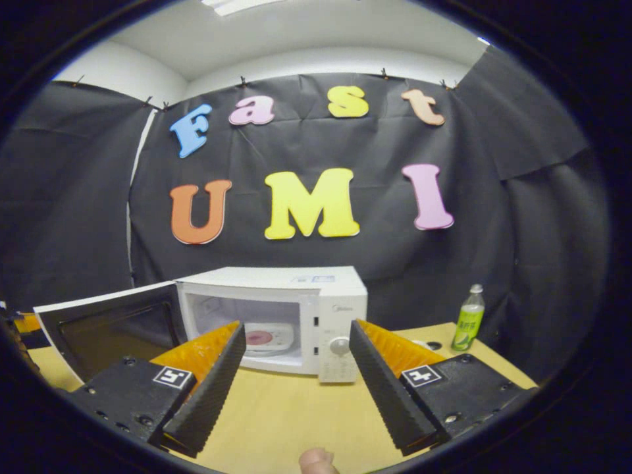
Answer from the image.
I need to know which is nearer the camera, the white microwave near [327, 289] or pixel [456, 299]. white microwave near [327, 289]
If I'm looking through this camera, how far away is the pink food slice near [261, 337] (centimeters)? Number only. 50.5
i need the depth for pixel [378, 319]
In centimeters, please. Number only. 67.8
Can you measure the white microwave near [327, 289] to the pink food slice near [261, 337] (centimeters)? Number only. 30.5
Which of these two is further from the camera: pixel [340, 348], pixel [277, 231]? pixel [277, 231]
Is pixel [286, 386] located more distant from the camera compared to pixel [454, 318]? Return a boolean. false
